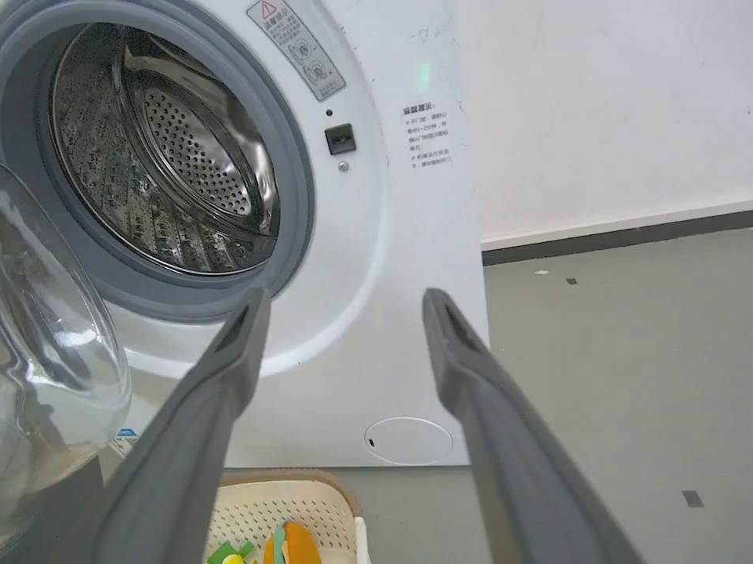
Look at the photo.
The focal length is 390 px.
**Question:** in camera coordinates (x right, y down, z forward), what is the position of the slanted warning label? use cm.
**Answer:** (6.3, -11.3, 27.8)

